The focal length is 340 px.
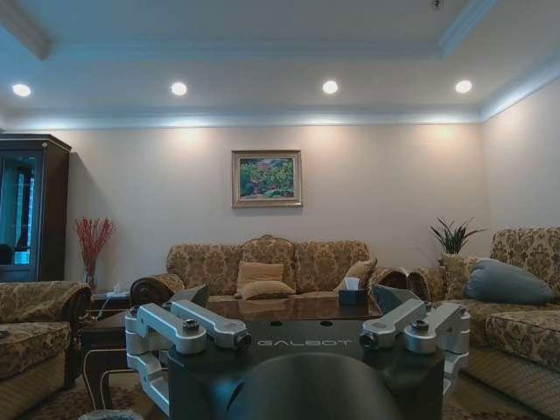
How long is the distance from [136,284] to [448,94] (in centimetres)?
383.9

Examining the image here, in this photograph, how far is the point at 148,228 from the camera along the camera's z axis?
12.427ft

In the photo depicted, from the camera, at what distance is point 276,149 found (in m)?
4.007

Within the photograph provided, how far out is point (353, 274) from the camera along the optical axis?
309.1cm

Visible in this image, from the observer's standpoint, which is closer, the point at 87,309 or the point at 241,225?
the point at 87,309

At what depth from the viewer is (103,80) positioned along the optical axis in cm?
333.9

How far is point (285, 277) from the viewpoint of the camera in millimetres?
3446

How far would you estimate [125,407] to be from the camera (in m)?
1.895

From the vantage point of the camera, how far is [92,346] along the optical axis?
5.082 ft

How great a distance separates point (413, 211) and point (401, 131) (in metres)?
0.973

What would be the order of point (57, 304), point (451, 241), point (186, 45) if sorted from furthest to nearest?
point (451, 241), point (186, 45), point (57, 304)

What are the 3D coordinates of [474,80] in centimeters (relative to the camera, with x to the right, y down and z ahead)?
(210.8, -138.7, 359.7)

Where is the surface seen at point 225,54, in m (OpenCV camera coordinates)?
(-0.438, -1.375, 2.987)

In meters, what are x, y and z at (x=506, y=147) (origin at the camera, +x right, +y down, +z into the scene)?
(2.552, -0.714, 3.759)

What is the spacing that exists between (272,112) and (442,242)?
7.950 feet

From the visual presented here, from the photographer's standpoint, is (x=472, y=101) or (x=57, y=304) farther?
(x=472, y=101)

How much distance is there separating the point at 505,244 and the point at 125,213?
11.934 ft

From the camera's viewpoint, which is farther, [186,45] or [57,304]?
[186,45]

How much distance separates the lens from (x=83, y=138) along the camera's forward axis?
3897 mm

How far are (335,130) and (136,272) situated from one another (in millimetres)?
2762

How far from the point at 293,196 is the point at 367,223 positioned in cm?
90.3

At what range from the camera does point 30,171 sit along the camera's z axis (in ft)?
11.200

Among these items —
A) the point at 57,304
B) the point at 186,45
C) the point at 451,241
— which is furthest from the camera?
the point at 451,241
